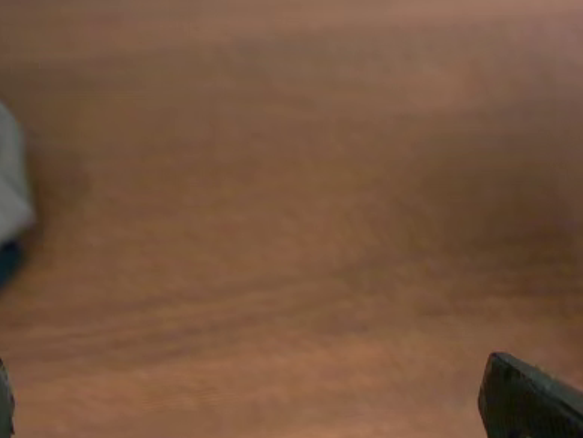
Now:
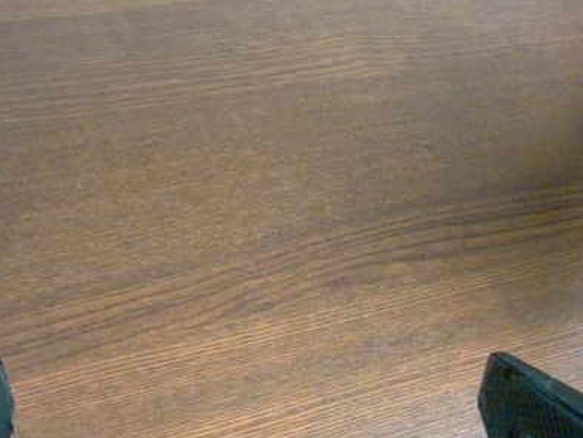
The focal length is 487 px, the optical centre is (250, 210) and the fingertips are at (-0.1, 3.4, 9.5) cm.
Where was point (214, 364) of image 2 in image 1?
[305, 376]
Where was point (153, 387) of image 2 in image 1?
[248, 392]
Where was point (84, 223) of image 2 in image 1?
[190, 234]
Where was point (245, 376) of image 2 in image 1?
[335, 392]
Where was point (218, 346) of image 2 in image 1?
[311, 360]
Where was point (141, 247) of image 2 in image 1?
[237, 260]
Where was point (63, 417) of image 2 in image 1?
[165, 411]
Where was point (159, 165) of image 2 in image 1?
[260, 184]
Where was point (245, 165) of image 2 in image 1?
[338, 188]
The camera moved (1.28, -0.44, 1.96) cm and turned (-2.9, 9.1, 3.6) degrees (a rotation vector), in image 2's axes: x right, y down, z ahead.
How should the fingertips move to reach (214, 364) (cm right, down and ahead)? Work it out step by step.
Same point in image 1: (305, 376)
Lens distortion: small
Corrected for the turn = (305, 376) rotated by (2.9, -9.1, -3.6) degrees = (237, 347)
Parallax in x = 237 - 214 = 23 px
Pixels from centre = 237 - 250 = -13 px
Depth = (focal length * move right - pixels from centre * move ahead) / parallax = (487 * 1.28 - (-13) * 1.96) / 23 = (623.36 - (-25.48)) / 23 = 648.84 / 23 = 28.2 cm
Right of the camera = (x - centre x) * depth / focal length = (214 - 250) * 28.2 / 487 = -2.1 cm
Down from the camera = (y - centre y) * depth / focal length = (364 - 210) * 28.2 / 487 = 8.9 cm
From the fingertips = (right, down, depth) - fingertips = (-2.1, 8.9, 28.2) - (-0.1, 3.4, 9.5) = (-2.0, 5.5, 18.7) cm
Would closing now pinch that exact spot? no
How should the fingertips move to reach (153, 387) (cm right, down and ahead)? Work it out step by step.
Same point in image 1: (248, 392)
Lens distortion: small
Corrected for the turn = (248, 392) rotated by (2.9, -9.1, -3.6) degrees = (181, 368)
Parallax in x = 181 - 153 = 28 px
Pixels from centre = 181 - 250 = -69 px
Depth = (focal length * move right - pixels from centre * move ahead) / parallax = (487 * 1.28 - (-69) * 1.96) / 28 = (623.36 - (-135.24)) / 28 = 758.6 / 28 = 27.1 cm
Right of the camera = (x - centre x) * depth / focal length = (153 - 250) * 27.1 / 487 = -5.4 cm
Down from the camera = (y - centre y) * depth / focal length = (387 - 210) * 27.1 / 487 = 9.8 cm
From the fingertips = (right, down, depth) - fingertips = (-5.4, 9.8, 27.1) - (-0.1, 3.4, 9.5) = (-5.3, 6.4, 17.6) cm
Would closing now pinch that exact spot? no
